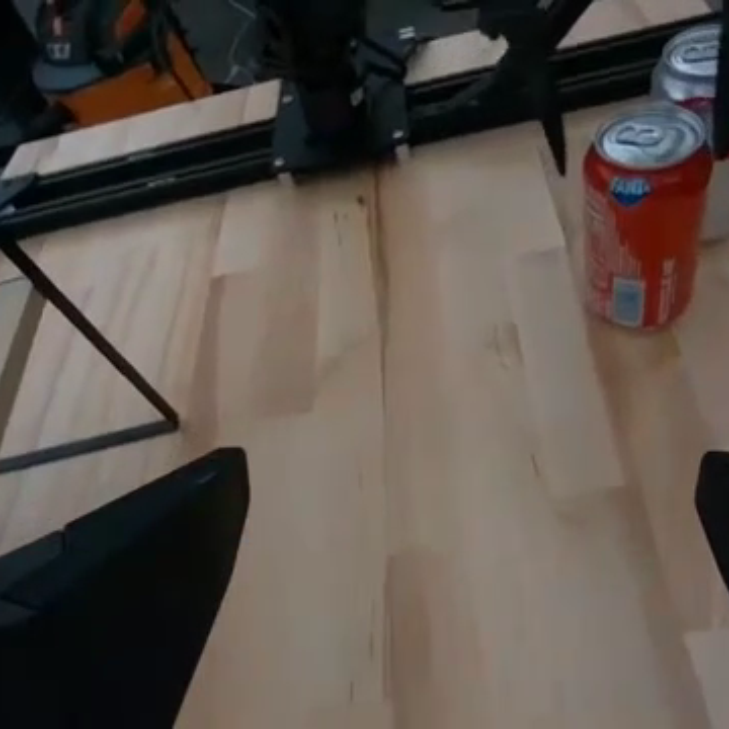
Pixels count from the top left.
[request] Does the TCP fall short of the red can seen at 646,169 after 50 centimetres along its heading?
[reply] No
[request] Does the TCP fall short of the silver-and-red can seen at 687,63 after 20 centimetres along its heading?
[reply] Yes
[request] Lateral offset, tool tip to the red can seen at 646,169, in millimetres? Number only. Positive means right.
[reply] +101
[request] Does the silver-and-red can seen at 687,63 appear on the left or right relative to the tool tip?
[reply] right
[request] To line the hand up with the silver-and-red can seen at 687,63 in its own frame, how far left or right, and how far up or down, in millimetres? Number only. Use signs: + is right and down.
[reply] [+138, -93]
